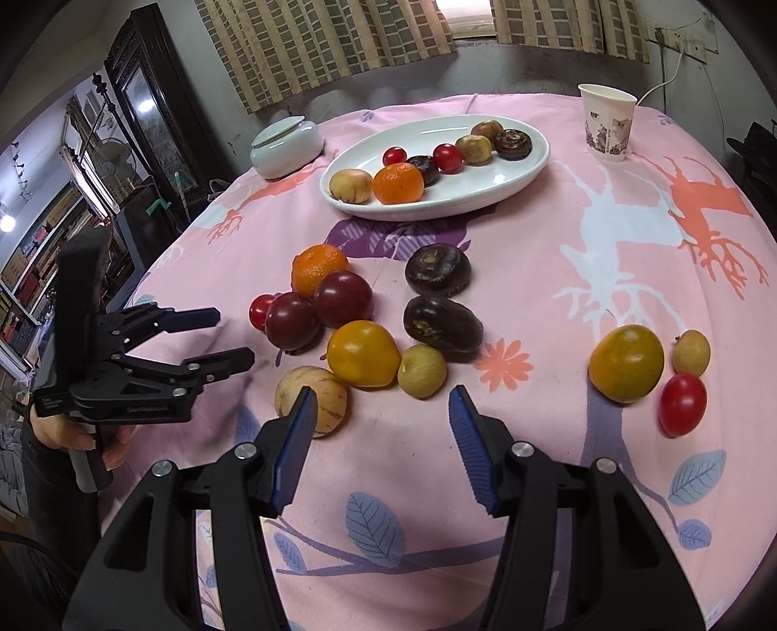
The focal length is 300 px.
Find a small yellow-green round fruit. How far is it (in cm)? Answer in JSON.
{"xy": [422, 373], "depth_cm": 14.7}
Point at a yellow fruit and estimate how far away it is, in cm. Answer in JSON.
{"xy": [363, 356], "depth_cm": 15.4}
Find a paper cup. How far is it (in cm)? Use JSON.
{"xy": [608, 134], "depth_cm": 21.0}
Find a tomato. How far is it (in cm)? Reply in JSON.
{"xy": [449, 158], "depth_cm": 27.2}
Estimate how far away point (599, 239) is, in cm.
18.1
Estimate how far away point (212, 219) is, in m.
0.445
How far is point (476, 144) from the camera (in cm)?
26.5
